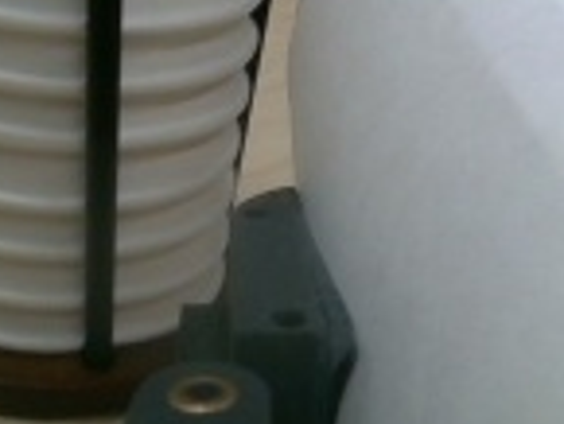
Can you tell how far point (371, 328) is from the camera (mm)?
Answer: 82 mm.
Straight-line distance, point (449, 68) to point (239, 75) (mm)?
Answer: 115 mm.
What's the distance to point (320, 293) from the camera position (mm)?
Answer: 89 mm.
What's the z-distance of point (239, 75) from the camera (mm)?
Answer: 197 mm.
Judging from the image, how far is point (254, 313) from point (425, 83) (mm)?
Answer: 30 mm.
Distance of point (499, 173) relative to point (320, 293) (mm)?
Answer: 24 mm.
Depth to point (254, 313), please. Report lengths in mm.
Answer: 82 mm.
